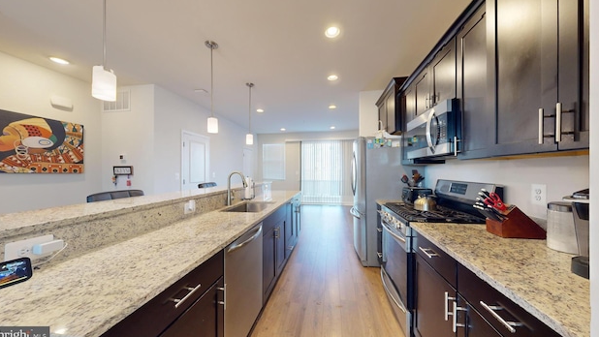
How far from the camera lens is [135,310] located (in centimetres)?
62

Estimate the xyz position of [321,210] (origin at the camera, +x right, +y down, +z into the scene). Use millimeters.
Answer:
(689, 1315, 6423)

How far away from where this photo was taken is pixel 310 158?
24.4ft

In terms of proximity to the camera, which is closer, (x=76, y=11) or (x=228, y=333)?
(x=228, y=333)

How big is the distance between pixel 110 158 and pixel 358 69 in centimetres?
429

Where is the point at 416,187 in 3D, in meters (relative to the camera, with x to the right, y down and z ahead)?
(1.38, 0.23, 2.42)

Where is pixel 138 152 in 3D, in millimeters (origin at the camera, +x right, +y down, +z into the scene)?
(-2715, -267, 3559)

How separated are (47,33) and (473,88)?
3.93m

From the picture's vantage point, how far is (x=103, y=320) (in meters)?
0.53

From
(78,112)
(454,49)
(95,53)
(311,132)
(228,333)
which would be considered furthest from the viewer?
(311,132)

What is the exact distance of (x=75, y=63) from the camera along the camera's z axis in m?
2.83

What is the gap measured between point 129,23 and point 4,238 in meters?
2.14

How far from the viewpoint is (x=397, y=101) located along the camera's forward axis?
2.55m

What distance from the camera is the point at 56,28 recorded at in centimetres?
213

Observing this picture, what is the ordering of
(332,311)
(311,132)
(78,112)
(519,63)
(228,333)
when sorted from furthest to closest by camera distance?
(311,132) → (78,112) → (332,311) → (228,333) → (519,63)

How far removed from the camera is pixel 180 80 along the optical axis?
331 cm

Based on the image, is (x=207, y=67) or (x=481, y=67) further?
(x=207, y=67)

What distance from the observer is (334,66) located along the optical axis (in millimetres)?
2761

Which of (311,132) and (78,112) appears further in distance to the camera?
(311,132)

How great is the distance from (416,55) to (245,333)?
3263 millimetres

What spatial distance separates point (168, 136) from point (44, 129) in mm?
1432

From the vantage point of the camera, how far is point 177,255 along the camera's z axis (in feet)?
3.14

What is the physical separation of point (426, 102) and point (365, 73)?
1.30 metres
